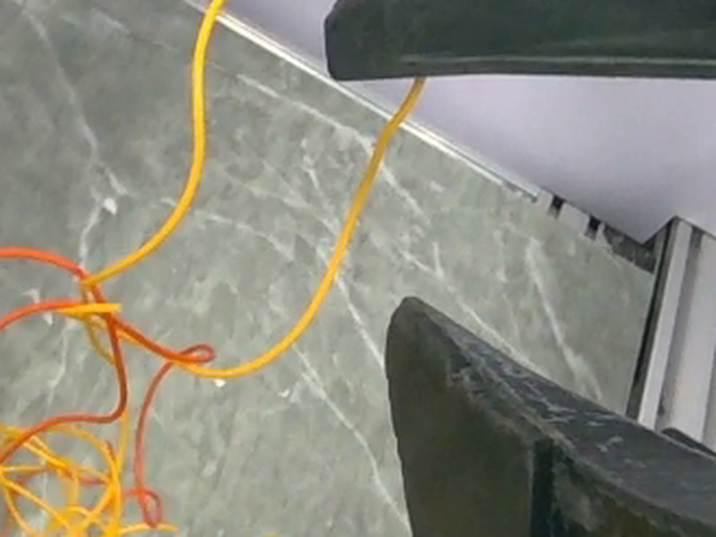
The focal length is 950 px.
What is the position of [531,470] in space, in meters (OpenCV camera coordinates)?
(0.015, 0.019, 0.093)

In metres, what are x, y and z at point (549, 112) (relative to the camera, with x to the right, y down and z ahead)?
(0.132, -0.113, 0.699)

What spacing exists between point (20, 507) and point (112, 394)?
0.073 meters

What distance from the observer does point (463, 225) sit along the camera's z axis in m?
0.634

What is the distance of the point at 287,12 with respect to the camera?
2.319ft

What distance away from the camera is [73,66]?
0.578 metres

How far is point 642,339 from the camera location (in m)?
0.642

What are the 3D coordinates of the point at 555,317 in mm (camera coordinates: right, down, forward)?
(119, 29, 619)

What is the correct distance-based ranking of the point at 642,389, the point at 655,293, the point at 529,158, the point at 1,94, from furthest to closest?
1. the point at 529,158
2. the point at 655,293
3. the point at 642,389
4. the point at 1,94

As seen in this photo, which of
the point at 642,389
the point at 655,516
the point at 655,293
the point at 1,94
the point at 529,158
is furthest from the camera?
the point at 529,158

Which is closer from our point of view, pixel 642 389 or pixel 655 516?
pixel 655 516

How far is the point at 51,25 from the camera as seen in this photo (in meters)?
0.592

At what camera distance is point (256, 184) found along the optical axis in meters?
0.581

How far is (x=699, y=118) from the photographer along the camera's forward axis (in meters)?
0.668

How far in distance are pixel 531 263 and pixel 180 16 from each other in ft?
0.958

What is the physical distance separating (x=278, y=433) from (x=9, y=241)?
175 millimetres

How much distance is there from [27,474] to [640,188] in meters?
0.487

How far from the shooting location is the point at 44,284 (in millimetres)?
480

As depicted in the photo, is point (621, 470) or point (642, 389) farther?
point (642, 389)

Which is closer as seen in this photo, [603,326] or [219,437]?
[219,437]

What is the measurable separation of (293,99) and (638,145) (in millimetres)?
244

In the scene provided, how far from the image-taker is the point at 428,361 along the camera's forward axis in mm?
128

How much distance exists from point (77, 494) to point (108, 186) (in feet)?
0.616
